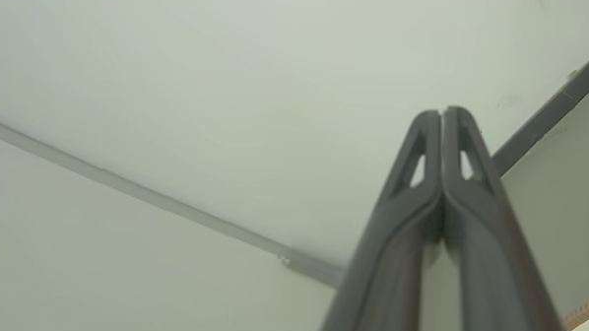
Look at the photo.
Prompt: Estimate the real-world distance between the surface at [67, 322] and the surface at [357, 111]. Roughly is fine.
Response: About 0.60 meters

Prompt: Please tell me the depth of the surface at [307, 271] as seen from the camera. Roughly is fine.
Response: About 1.17 meters

Prompt: I'm checking: the surface at [304, 80] further than 0.38 meters from the camera? Reply YES or NO.
Response: YES

Prompt: Guess how far the surface at [357, 111] is from the lens. Roughly is fine.
Response: About 0.88 meters

Prompt: Can you tell me which is farther away, the surface at [103, 302] or the surface at [248, 46]?
Response: The surface at [103, 302]

Prompt: Where along the depth axis is the surface at [115, 32], counting from the camera? Roughly is fine.
Response: About 0.87 meters

Prompt: Depth estimate for the surface at [67, 322], please. Roughly is fine.
Response: About 0.93 meters

Prompt: The surface at [103, 302] and the surface at [304, 80]: distance? Roughly is fine.
Response: About 0.53 meters

